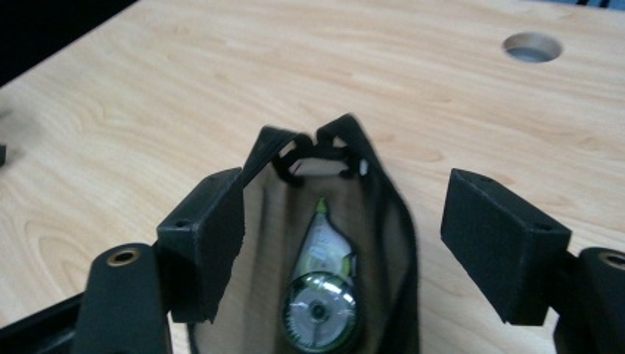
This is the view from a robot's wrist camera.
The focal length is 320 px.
Give me the depth of the point at (529,177). In millimeters, please.
around 227 mm
Can you tell how far the correction tape dispenser @ (320,294) is from the camera, in millimeters?
around 187 mm
Of the black plastic buckle @ (313,155) and the point at (22,192), which one is farther from the camera?
the point at (22,192)
